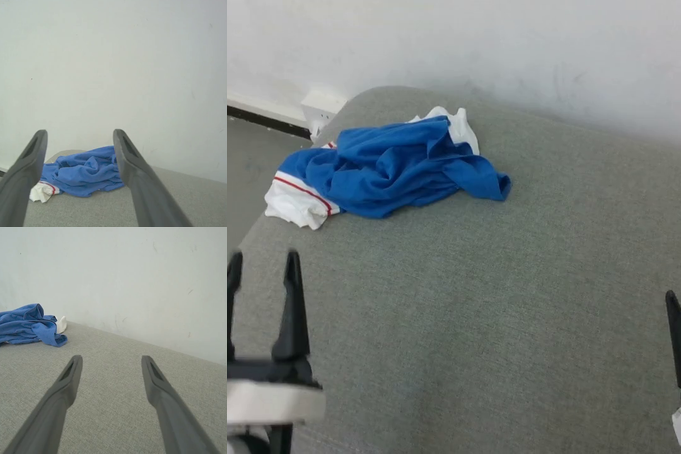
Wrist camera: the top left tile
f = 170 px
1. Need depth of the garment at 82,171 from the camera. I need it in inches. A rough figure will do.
About 14 in from the camera.
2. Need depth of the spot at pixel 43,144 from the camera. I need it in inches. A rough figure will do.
About 3 in from the camera.
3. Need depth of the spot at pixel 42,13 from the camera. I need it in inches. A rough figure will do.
About 25 in from the camera.
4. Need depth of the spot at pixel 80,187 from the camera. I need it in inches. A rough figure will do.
About 14 in from the camera.
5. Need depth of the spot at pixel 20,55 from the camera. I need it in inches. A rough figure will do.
About 27 in from the camera.
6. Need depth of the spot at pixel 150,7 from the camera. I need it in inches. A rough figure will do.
About 23 in from the camera.
